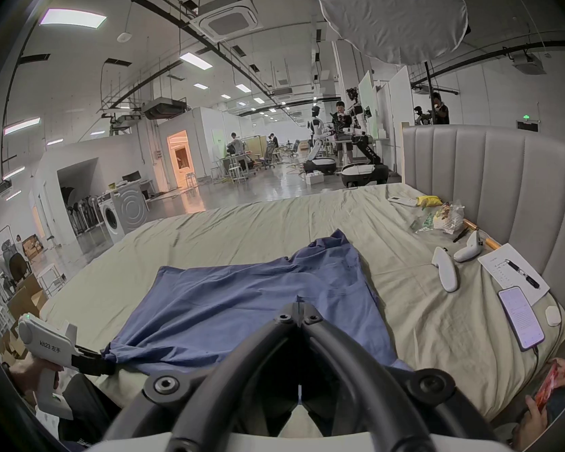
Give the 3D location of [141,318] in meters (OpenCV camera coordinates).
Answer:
(-0.379, 0.244, 0.387)

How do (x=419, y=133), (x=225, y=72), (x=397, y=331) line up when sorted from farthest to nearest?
1. (x=225, y=72)
2. (x=419, y=133)
3. (x=397, y=331)

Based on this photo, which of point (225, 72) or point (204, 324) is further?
point (225, 72)

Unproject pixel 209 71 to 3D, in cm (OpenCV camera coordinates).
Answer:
(-285.7, -568.8, 535.3)

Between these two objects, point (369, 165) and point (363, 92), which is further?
point (363, 92)

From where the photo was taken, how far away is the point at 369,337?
261mm

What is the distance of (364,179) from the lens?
2493 millimetres

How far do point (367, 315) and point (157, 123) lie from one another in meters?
9.13

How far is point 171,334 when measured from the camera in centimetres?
34.0

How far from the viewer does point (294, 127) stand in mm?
6522

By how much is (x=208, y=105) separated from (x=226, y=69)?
65.27 inches

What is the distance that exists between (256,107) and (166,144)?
3.93 meters

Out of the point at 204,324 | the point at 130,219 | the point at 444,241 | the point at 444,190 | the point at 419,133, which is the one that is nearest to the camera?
the point at 204,324

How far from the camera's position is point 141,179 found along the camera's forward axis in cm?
608.3

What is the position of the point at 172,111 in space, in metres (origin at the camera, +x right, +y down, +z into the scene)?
(-4.208, -4.209, 5.613)

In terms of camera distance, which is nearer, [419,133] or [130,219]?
[419,133]

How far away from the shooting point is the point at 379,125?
3.17 metres

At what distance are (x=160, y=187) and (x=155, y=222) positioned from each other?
6.77 meters

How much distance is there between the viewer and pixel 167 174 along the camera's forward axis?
22.490 feet

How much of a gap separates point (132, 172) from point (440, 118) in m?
9.56

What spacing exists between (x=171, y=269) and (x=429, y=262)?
2.548 ft

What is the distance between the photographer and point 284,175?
4.99 meters

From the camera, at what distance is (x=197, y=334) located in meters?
0.34
